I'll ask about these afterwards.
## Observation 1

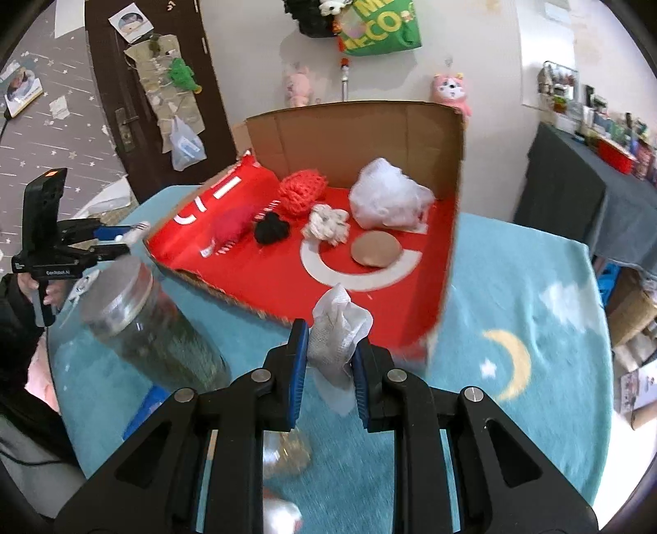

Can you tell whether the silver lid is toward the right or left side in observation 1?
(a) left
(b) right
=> (a)
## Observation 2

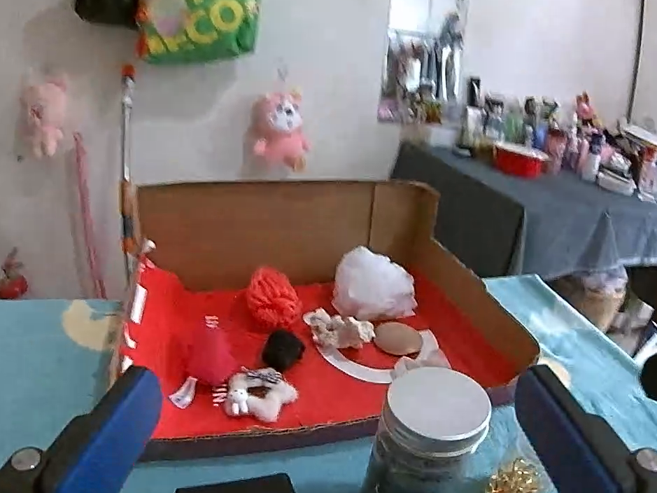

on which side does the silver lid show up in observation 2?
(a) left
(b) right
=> (b)
